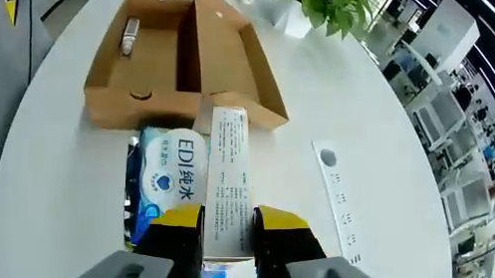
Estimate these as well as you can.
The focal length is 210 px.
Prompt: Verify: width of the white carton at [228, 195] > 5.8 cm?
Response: No

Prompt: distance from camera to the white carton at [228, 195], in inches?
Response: About 4.4 in

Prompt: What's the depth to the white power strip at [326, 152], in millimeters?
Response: About 385 mm

